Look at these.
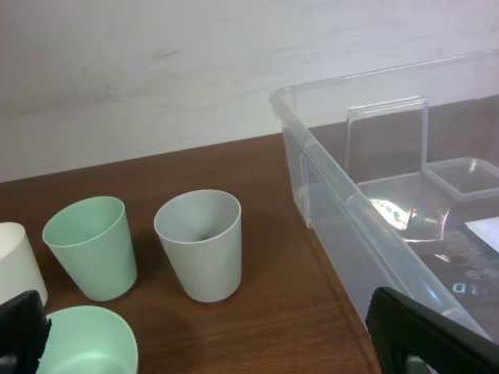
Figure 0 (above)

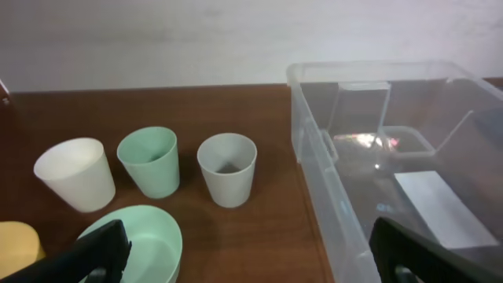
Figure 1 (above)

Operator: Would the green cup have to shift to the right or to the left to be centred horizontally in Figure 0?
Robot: right
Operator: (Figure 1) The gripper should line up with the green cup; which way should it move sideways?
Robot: left
